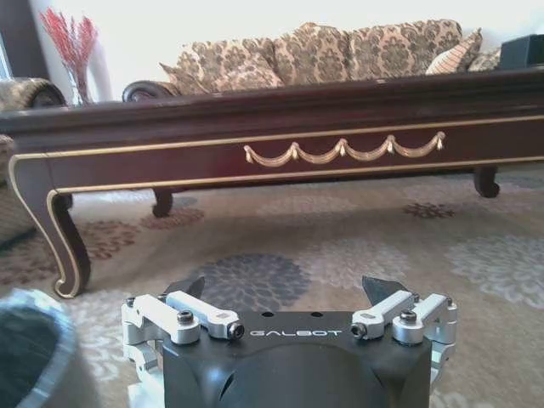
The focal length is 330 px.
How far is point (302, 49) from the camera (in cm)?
232.4
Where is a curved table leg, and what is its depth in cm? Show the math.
Pixel: (46, 206)
Edges: (23, 154), (80, 293)
Apparent size = √((80 - 23)² + (293 - 154)²) = 150 px
Real size ≈ 39.8 cm
Distance = focal length · real size / apparent size = 330 · 39.8 / 150 = 87.6 cm
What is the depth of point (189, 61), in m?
2.37
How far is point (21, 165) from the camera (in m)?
0.82
